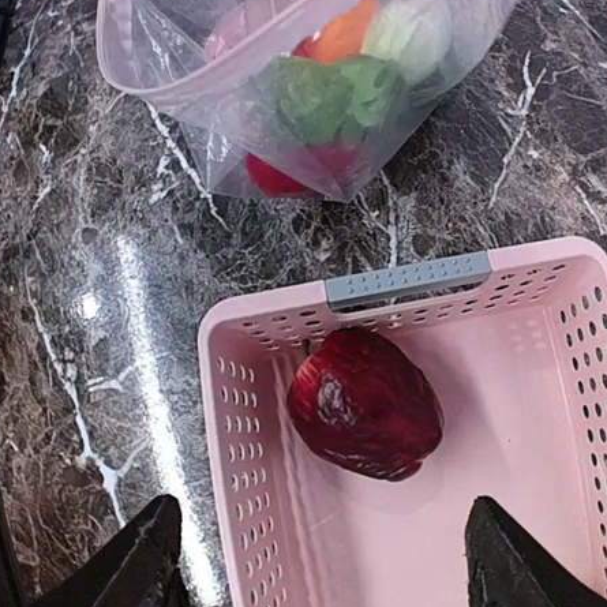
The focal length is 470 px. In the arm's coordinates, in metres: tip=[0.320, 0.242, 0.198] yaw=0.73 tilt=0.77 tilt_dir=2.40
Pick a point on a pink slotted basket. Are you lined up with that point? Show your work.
Pink slotted basket: pixel (528, 356)
Where the gripper would land if it went straight down: (351, 474)
Offset right in the image ≈ 0.111 m
Offset up in the image ≈ 0.064 m
Image right, in the arm's axes = (cos(yaw), sin(yaw)) = (cos(0.73), sin(0.73)) = (0.745, 0.667)
Image up, in the arm's axes = (-sin(yaw), cos(yaw)) = (-0.667, 0.745)
Move = offset right × image right + offset up × image up = 0.111 × (0.745, 0.667) + 0.064 × (-0.667, 0.745) = (0.040, 0.122) m
Goal = tip + move = (0.320, 0.242) + (0.040, 0.122) = (0.360, 0.364) m
Length of the move = √(0.040² + 0.122²) = 0.128 m
Lined up (within 0.02 m)? 0.128 ≥ 0.02, so no
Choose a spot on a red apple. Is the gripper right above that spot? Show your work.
Red apple: pixel (364, 408)
Where the gripper would land if it went straight down: (351, 474)
Offset right in the image ≈ 0.007 m
Offset up in the image ≈ 0.033 m
Image right, in the arm's axes = (cos(yaw), sin(yaw)) = (cos(0.73), sin(0.73)) = (0.745, 0.667)
Image up, in the arm's axes = (-sin(yaw), cos(yaw)) = (-0.667, 0.745)
Move = offset right × image right + offset up × image up = 0.007 × (0.745, 0.667) + 0.033 × (-0.667, 0.745) = (-0.017, 0.029) m
Goal = tip + move = (0.320, 0.242) + (-0.017, 0.029) = (0.303, 0.271) m
Length of the move = √((-0.017)² + 0.029²) = 0.034 m
Lined up (within 0.02 m)? 0.034 ≥ 0.02, so no
